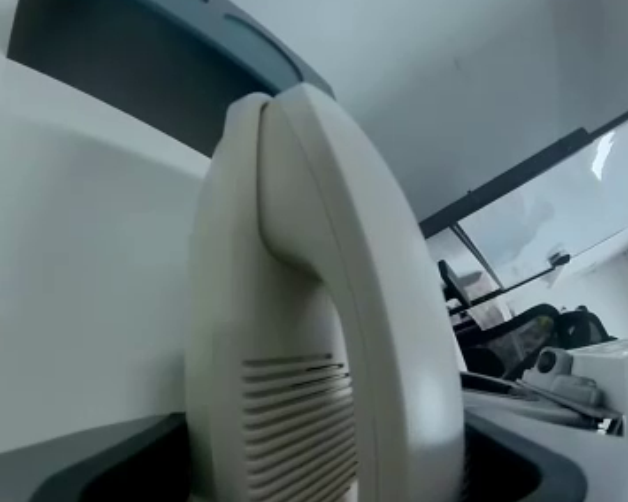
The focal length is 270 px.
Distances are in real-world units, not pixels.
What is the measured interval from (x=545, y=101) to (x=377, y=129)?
0.529 metres

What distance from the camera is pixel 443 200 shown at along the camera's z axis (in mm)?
973

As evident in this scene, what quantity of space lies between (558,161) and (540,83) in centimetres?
36.6

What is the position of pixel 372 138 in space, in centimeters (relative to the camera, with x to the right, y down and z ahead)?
(14.7, -29.1, 66.6)

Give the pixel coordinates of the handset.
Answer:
(326, 372)

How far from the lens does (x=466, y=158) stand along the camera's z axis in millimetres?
780

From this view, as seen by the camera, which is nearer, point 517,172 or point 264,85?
point 264,85

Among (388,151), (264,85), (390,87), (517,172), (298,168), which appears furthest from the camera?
(388,151)

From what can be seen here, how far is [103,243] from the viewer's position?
0.358 ft

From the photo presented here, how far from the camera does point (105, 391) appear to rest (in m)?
0.081

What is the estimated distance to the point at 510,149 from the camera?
30.04 inches

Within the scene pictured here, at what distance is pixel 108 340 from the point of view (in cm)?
9.2

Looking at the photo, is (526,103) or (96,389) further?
(526,103)

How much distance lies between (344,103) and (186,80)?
500 millimetres

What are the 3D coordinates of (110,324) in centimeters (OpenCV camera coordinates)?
(-8.7, 2.9, 9.6)

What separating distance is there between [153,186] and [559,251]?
54.33 inches

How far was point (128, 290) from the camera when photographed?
10.9 centimetres

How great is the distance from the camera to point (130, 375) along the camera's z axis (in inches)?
3.60
